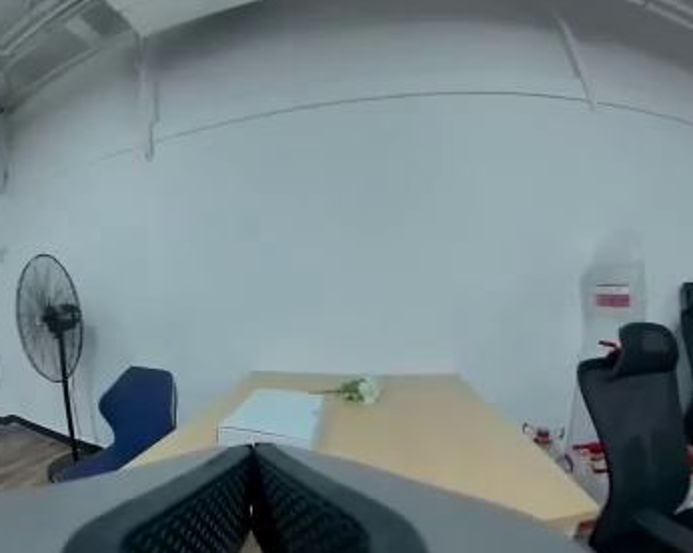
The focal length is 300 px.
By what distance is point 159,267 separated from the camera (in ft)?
4.750

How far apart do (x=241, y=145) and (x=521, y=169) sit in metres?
1.395

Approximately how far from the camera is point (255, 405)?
821 mm

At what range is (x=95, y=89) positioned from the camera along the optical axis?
5.030 ft

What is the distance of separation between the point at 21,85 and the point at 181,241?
2.251m

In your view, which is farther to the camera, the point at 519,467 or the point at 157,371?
the point at 157,371

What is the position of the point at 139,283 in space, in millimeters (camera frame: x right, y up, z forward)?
(-1161, -25, 1447)

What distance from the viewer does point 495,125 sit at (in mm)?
1446

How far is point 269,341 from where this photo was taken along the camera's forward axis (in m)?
1.415

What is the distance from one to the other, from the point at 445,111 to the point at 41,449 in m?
3.322

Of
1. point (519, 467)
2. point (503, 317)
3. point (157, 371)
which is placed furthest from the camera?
point (503, 317)

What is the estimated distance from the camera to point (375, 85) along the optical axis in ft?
4.838

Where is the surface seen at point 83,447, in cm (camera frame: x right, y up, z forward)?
(-175.2, -120.9, 137.5)

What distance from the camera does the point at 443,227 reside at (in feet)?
4.673

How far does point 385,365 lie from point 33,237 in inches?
102.39

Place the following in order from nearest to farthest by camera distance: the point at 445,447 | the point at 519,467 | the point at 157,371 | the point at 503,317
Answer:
the point at 519,467, the point at 445,447, the point at 157,371, the point at 503,317

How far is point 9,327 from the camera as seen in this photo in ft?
4.782

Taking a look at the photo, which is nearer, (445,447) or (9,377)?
(445,447)

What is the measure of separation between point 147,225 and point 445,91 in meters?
1.754

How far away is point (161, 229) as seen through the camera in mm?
1459

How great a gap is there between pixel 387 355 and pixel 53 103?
10.132 feet

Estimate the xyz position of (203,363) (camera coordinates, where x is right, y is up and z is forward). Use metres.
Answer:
(-0.733, -0.460, 1.415)

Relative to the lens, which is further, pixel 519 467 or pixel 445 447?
pixel 445 447
